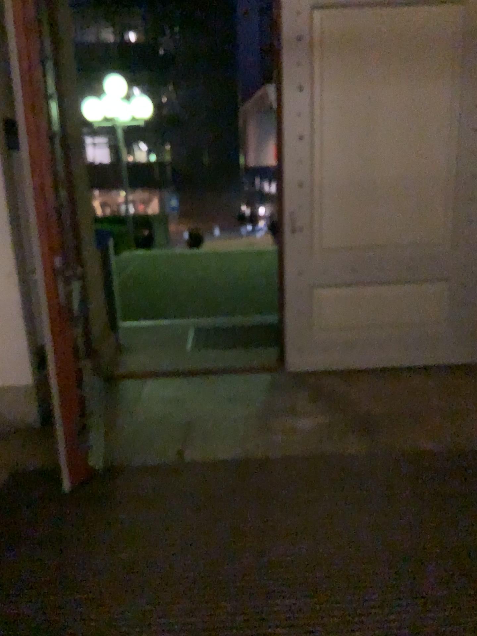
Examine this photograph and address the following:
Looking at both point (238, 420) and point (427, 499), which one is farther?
point (238, 420)

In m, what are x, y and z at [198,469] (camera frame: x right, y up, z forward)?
(-0.20, -0.82, 2.80)

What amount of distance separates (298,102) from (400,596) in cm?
293

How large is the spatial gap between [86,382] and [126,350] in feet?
2.86

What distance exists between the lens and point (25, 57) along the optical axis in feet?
7.25

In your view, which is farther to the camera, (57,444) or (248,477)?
(248,477)

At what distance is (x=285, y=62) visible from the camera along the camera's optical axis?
11.6 ft

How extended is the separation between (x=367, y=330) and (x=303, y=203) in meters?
1.05

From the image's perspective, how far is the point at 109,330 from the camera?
175 inches

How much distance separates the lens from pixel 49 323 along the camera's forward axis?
2.44m

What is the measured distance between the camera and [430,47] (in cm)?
353

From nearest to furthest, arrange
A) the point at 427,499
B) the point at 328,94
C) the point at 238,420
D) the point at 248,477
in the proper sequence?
the point at 427,499
the point at 248,477
the point at 238,420
the point at 328,94

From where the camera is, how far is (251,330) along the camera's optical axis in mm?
4895

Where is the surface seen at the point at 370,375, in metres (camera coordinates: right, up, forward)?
(0.97, -0.47, 3.95)

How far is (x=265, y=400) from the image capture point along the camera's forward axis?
3615 mm

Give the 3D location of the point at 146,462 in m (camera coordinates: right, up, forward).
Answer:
(-0.49, -0.81, 2.88)

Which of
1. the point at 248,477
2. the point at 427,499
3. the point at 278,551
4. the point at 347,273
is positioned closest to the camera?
the point at 278,551

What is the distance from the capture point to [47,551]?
223 cm

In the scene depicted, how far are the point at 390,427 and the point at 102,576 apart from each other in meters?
1.81

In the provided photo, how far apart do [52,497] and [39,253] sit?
1172 mm

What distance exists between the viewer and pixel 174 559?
217 centimetres

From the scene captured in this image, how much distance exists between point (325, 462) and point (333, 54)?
8.44ft

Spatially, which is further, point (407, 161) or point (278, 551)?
point (407, 161)
